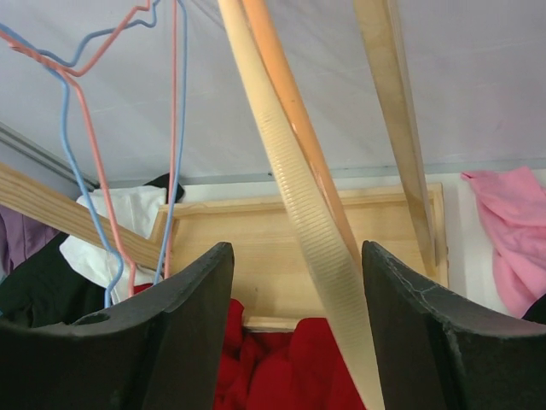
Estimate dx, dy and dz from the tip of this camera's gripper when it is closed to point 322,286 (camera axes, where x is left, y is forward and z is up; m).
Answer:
(-0.012, 0.007, -0.018)

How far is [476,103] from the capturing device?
506 millimetres

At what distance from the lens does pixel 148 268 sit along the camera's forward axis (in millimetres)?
730

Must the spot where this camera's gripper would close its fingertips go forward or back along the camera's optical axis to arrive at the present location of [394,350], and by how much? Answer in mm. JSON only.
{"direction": "back", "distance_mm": 53}

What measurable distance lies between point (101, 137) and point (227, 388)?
1.880 ft

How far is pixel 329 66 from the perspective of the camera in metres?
0.504

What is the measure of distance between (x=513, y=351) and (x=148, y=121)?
755 millimetres

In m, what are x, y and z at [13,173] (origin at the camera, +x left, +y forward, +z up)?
(0.350, 0.523, 0.042)

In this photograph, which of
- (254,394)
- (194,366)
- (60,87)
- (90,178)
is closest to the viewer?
(194,366)

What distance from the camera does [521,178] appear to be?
0.535m

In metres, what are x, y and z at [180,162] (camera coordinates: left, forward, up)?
(0.204, 0.842, 0.094)

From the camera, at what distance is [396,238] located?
60.6cm

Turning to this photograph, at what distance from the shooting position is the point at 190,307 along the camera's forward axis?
0.093 m

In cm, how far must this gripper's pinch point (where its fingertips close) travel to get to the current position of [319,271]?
1.7

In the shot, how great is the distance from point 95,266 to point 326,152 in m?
0.491

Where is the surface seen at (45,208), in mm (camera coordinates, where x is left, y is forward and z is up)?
(328, 558, -6)

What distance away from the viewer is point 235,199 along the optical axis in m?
0.751

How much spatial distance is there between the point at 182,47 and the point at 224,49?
0.063 metres

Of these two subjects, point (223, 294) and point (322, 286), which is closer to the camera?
point (223, 294)

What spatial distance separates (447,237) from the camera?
1.886ft

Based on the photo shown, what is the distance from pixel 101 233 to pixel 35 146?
1.509 ft

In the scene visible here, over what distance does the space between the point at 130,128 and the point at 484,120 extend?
25.37 inches

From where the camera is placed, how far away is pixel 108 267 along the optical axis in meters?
0.703

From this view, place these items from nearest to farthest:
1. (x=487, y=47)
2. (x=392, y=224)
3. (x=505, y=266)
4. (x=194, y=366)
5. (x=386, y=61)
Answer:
(x=194, y=366), (x=386, y=61), (x=487, y=47), (x=505, y=266), (x=392, y=224)

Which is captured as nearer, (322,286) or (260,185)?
(322,286)

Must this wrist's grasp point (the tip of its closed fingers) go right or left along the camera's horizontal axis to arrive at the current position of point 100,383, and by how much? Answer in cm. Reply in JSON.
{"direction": "left", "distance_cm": 3.6}
